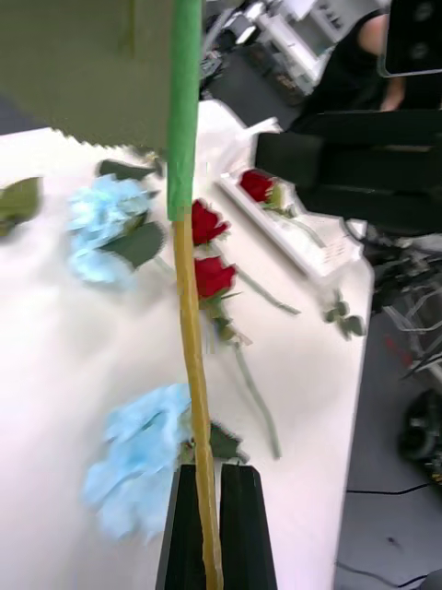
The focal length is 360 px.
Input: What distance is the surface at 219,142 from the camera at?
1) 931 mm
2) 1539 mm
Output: 1) 931 mm
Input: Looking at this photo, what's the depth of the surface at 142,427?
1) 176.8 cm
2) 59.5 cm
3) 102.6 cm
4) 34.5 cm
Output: 4) 34.5 cm
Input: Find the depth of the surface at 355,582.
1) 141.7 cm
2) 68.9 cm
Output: 1) 141.7 cm
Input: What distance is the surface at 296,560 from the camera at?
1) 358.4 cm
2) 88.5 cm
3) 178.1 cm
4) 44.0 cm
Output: 4) 44.0 cm
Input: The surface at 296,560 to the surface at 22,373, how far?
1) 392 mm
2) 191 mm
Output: 1) 392 mm
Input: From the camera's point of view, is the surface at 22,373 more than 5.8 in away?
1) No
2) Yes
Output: 2) Yes
